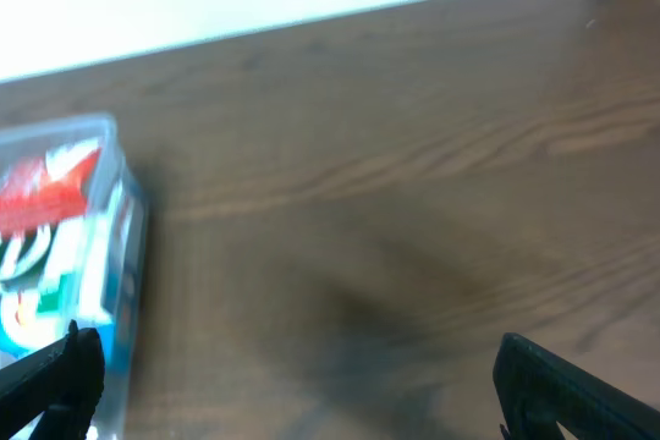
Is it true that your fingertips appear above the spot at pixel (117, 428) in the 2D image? Yes.
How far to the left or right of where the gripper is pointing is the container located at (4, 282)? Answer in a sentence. The left/right gap between the gripper fingers and the container measures 229 millimetres left.
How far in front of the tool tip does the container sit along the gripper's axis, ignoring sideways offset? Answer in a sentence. Only counting the approach direction, the container is forward of the fingertip plane by 183 millimetres.
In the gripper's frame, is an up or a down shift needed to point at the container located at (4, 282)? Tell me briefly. You'd move down.
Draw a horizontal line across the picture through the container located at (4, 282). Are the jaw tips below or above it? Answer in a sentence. The jaw tips appear below the container located at (4, 282) in the picture.
